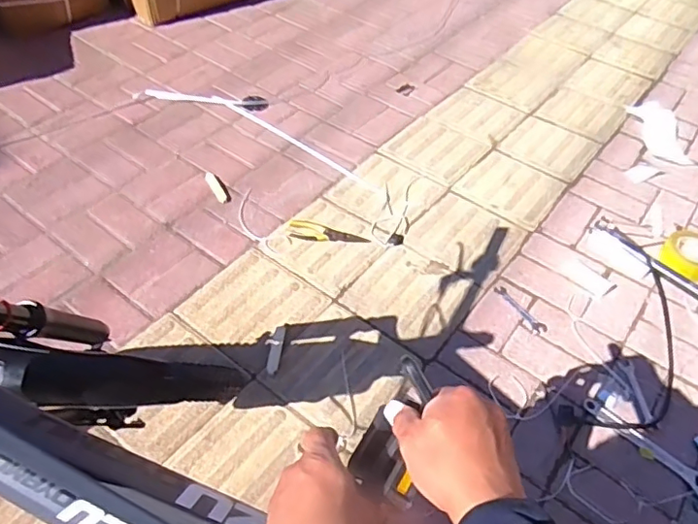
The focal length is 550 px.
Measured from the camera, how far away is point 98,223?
1.31 meters

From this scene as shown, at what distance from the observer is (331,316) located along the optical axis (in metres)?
1.18

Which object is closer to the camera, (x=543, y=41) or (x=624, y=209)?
(x=624, y=209)

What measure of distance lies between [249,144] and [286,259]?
0.42 meters

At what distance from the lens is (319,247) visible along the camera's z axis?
129.4cm

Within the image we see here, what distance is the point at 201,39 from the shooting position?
1.83 meters

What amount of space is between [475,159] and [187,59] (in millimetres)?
960

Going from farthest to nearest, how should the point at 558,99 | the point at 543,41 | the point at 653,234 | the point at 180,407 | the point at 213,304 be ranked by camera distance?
the point at 543,41, the point at 558,99, the point at 653,234, the point at 213,304, the point at 180,407

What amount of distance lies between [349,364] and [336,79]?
1.02m

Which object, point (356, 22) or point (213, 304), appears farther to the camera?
point (356, 22)

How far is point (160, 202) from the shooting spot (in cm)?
136.9

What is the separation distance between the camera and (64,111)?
1.55 m

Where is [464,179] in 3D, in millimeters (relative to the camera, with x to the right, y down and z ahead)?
(312, -224, 1498)

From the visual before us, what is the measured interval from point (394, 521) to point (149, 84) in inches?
57.88

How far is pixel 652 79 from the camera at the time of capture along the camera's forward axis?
1.86 meters

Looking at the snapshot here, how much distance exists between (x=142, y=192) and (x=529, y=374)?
100.1cm

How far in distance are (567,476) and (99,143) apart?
1361 millimetres

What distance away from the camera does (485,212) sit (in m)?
1.41

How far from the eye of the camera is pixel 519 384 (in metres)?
1.09

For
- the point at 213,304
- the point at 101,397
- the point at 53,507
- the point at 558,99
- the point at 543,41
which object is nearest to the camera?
the point at 53,507

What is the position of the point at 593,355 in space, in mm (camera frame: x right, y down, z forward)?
(507, 195, 1149)

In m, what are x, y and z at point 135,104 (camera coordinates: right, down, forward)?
(-0.614, -0.453, 1.591)

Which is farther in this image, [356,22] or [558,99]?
[356,22]
